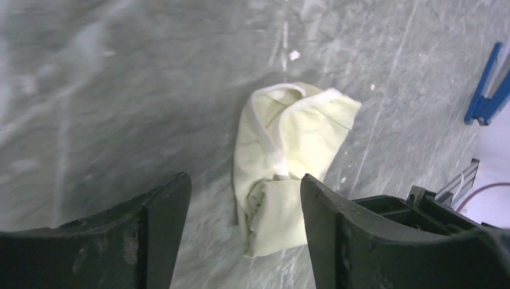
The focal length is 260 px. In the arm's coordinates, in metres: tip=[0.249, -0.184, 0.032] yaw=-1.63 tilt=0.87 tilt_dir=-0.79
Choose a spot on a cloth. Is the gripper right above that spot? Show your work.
Cloth: pixel (296, 120)
Where the gripper would land: (222, 165)
Offset right in the image ≈ 0.052 m
Offset up in the image ≈ 0.025 m
Image right, in the arm's axes = (cos(yaw), sin(yaw)) = (cos(-1.63), sin(-1.63)) = (-0.059, -0.998)
Image up, in the arm's axes = (-sin(yaw), cos(yaw)) = (0.998, -0.059)
Move = offset right × image right + offset up × image up = 0.052 × (-0.059, -0.998) + 0.025 × (0.998, -0.059) = (0.022, -0.053) m
Goal = tip + move = (0.249, -0.184) + (0.022, -0.053) = (0.271, -0.237) m
Length of the move = √(0.022² + (-0.053)²) = 0.057 m
Lined up (within 0.02 m)? 0.057 ≥ 0.02, so no
